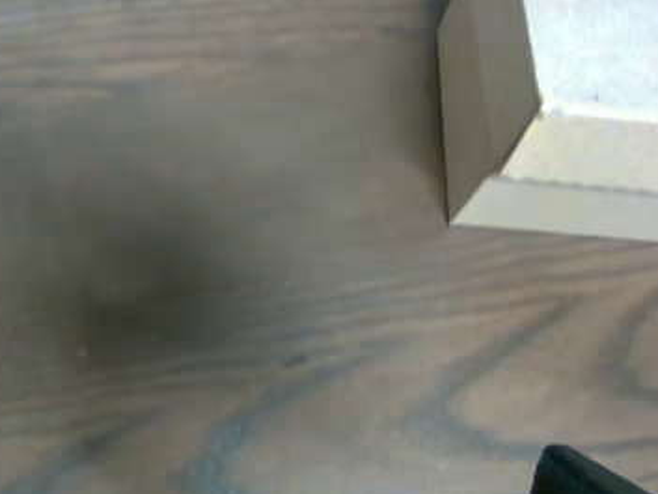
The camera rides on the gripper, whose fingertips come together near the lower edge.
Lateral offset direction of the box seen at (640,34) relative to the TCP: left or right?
right

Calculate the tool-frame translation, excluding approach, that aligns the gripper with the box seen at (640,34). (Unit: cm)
right 15.7 cm, then up 4.8 cm

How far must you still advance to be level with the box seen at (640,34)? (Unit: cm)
18.3 cm

